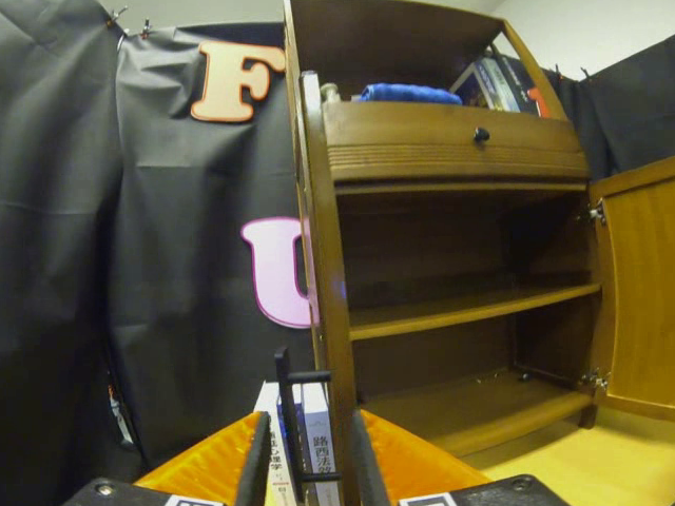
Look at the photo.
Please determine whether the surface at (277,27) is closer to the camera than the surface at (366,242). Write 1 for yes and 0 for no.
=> 0
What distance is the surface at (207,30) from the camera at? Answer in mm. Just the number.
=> 756
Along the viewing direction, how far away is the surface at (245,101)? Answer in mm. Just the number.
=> 791
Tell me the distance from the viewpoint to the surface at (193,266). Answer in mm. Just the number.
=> 626
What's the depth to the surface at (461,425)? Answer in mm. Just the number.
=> 528
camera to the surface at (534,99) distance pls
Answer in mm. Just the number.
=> 614
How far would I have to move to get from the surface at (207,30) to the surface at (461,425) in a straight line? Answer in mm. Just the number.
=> 1317
